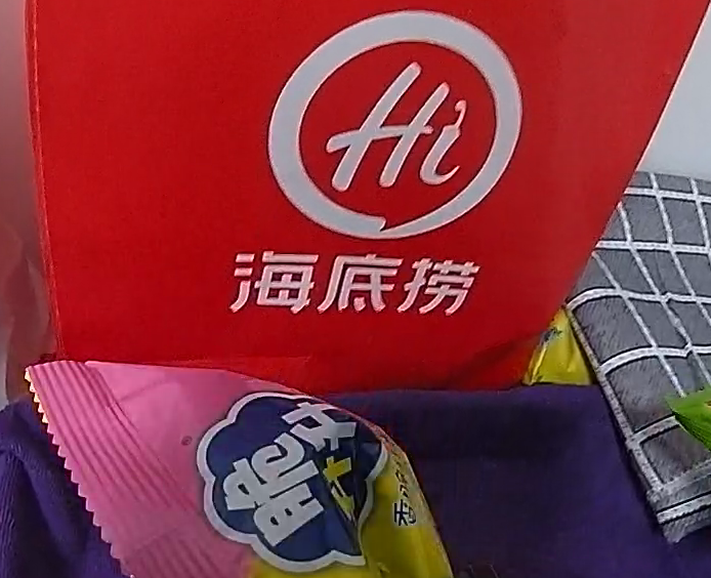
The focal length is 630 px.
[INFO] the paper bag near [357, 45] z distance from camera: 174 millimeters.
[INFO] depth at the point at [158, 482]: 97 millimeters.
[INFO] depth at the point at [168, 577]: 86 millimeters.
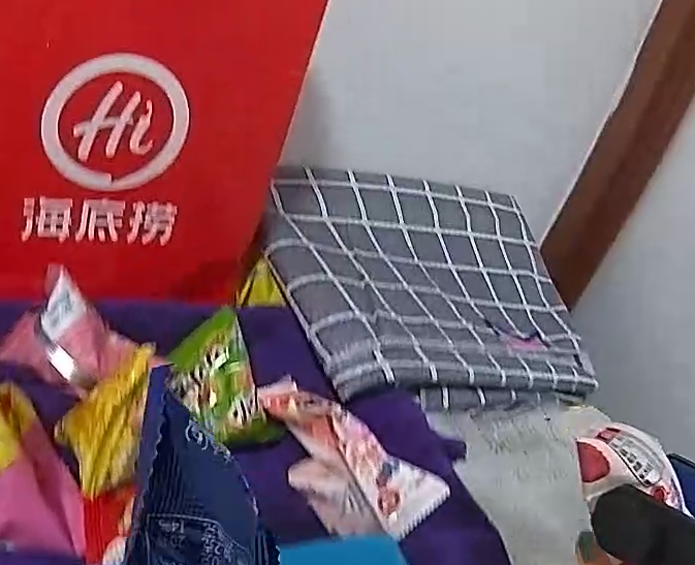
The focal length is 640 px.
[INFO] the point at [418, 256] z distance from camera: 580 millimeters.
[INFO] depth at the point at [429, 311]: 506 millimeters.
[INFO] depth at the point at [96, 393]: 273 millimeters.
